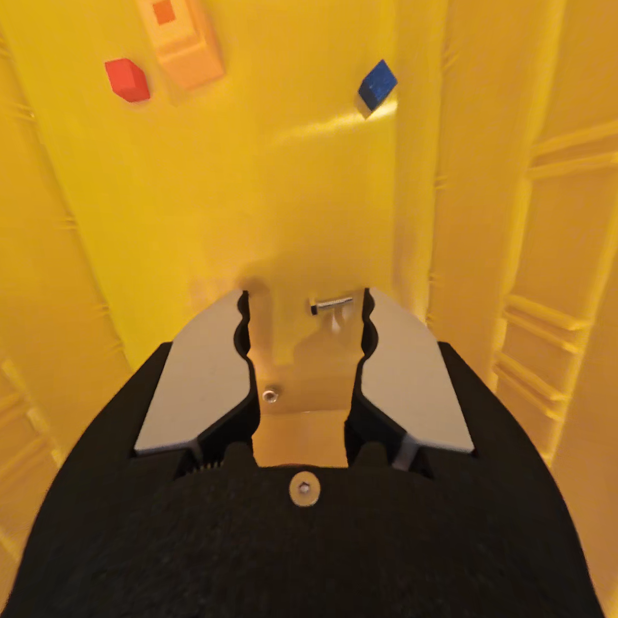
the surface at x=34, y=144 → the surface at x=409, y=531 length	19 cm
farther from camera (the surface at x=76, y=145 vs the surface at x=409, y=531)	The surface at x=76, y=145
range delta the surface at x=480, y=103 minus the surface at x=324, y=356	-6 cm
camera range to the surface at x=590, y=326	7 cm
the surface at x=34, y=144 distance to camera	12 cm
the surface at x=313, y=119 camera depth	12 cm
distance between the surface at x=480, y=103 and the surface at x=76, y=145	17 cm
